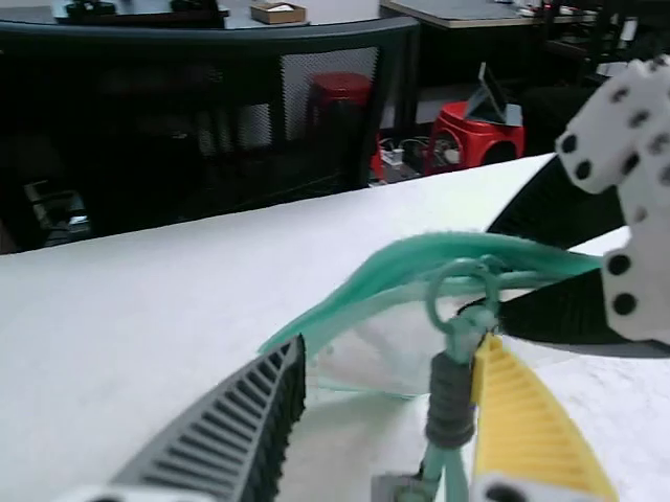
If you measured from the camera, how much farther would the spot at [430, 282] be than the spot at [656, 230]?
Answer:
Approximately 0.057 m.
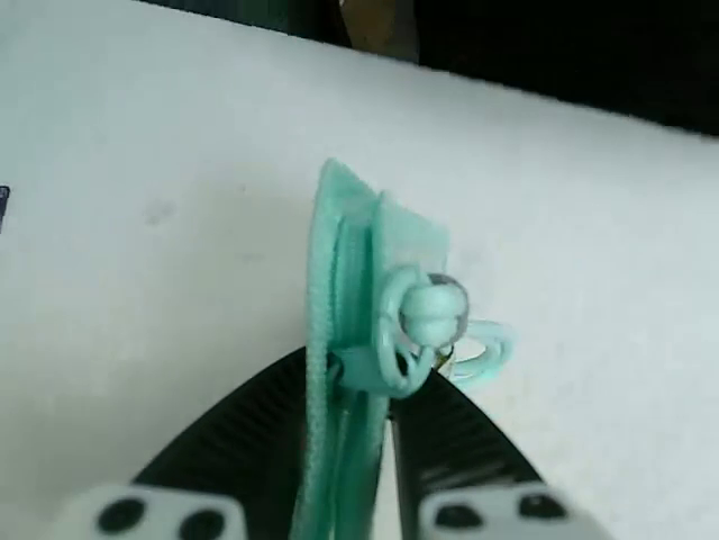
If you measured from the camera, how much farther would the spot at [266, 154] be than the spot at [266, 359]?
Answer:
Approximately 0.070 m.
